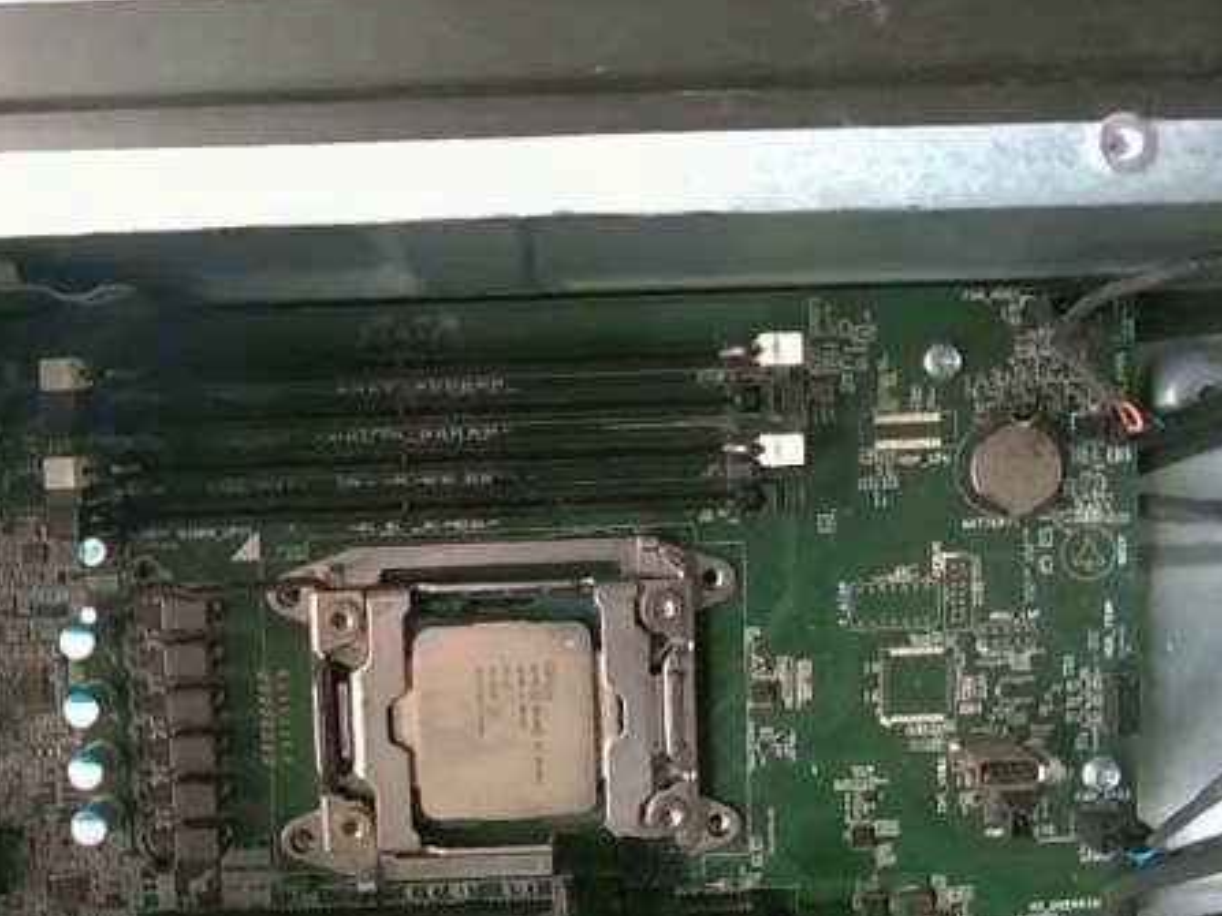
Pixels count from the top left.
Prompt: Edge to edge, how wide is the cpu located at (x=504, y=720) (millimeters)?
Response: ~45 mm.

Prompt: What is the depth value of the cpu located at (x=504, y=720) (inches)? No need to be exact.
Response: ~9 in.

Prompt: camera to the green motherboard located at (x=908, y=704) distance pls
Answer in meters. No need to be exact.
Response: ~0.25 m.

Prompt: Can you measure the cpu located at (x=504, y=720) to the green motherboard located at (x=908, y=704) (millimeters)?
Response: ~93 mm.

